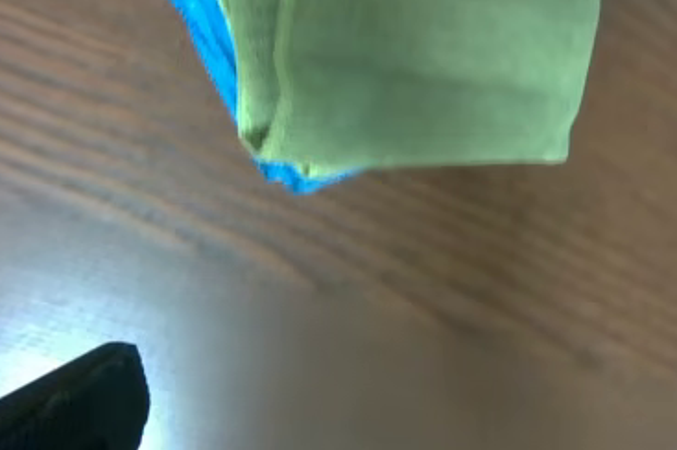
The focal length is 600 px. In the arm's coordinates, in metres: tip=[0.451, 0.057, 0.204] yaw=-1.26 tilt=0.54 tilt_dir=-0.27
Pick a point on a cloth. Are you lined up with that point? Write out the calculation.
Cloth: at (434, 54)
Spot straight below the gripper: (279, 225)
Gap right in the picture ≈ 0.050 m
Gap up in the picture ≈ 0.074 m
Picture right, in the arm's axes = (cos(yaw), sin(yaw)) = (cos(-1.26), sin(-1.26)) = (0.306, -0.952)
Picture up, in the arm's axes = (-sin(yaw), cos(yaw)) = (0.952, 0.306)
Move = gap right × picture right + gap up × picture up = 0.050 × (0.306, -0.952) + 0.074 × (0.952, 0.306) = (0.086, -0.025) m
Target = tip + move = (0.451, 0.057) + (0.086, -0.025) = (0.537, 0.032) m
Length of the move = √(0.086² + (-0.025)²) = 0.090 m
Lined up (within 0.02 m)? 0.090 ≥ 0.02, so no
